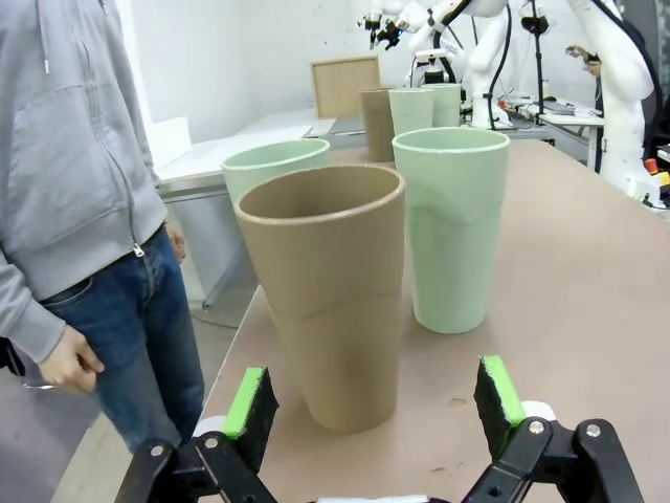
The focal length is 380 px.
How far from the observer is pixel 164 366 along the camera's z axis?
72.2 centimetres

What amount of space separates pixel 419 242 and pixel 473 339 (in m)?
0.098

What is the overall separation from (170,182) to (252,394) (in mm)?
1106

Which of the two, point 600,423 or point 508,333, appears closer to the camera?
point 600,423

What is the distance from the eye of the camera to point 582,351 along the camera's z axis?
10.28 inches

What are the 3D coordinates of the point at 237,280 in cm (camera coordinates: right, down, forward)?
(-62.7, 13.9, 232.6)

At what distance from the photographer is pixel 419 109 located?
66.4cm

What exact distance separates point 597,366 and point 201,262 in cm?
208.0

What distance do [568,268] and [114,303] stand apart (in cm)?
63.1

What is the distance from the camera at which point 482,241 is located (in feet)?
0.865

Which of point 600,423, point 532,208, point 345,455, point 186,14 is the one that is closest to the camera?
point 600,423

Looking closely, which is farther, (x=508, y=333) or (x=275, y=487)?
(x=508, y=333)

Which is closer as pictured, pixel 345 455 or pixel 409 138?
pixel 345 455

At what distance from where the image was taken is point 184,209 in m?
1.926

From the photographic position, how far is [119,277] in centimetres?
52.8

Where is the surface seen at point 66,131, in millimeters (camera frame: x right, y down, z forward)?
(-364, -170, 398)

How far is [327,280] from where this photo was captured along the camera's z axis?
0.166 m

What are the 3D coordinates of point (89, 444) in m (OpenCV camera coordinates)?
(-1.067, 0.804, 1.245)

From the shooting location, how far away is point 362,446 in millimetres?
227

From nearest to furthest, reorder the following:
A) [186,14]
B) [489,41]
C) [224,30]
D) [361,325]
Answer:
[361,325], [489,41], [186,14], [224,30]

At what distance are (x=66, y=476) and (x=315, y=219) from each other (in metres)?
1.711

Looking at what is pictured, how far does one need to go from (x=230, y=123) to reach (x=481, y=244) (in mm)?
2777

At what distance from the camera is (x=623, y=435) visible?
0.603ft
